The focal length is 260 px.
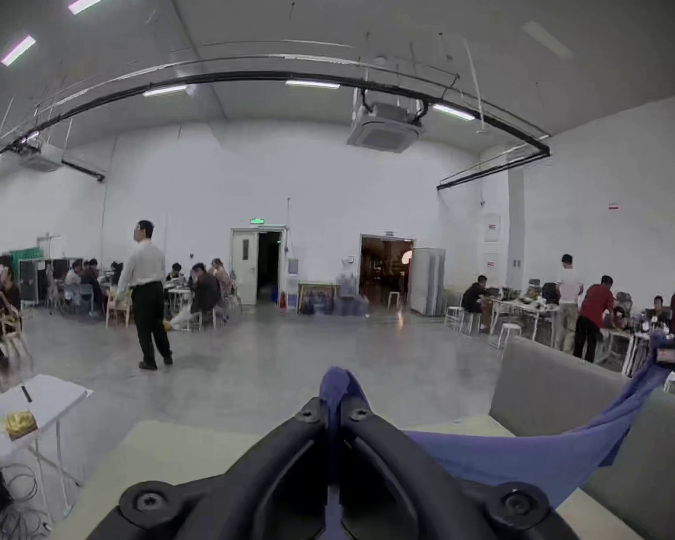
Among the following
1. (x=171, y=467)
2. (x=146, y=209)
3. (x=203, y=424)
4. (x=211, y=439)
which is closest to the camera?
(x=171, y=467)

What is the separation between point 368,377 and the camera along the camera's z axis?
287.5cm

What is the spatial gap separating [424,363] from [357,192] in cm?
420.4

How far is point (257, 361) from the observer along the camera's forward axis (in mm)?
3168

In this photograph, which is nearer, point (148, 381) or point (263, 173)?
point (148, 381)

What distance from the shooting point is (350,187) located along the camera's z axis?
597.7cm

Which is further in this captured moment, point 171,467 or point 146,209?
point 146,209

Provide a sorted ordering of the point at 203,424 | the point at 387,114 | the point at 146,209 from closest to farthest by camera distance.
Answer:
the point at 203,424 → the point at 387,114 → the point at 146,209

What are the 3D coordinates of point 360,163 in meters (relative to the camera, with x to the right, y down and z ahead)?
(0.563, -2.598, 5.960)

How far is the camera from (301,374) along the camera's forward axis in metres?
2.895

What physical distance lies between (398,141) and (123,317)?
5.917 meters

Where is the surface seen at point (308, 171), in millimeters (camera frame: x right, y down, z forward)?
(-681, -2356, 5847)

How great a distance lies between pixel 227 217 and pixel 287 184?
1.614 meters

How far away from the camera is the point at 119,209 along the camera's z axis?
516.6 cm

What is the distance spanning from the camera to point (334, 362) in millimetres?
3331

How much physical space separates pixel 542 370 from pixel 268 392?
2.409m

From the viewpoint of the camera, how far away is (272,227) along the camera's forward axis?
575.7cm

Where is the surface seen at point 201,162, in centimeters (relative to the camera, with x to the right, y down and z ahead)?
(-334.3, -273.2, 548.0)

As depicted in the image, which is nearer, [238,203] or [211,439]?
[211,439]

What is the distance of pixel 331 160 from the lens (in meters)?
5.888

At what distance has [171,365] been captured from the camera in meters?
2.703

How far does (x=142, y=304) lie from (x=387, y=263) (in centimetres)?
549.6

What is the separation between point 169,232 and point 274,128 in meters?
3.648
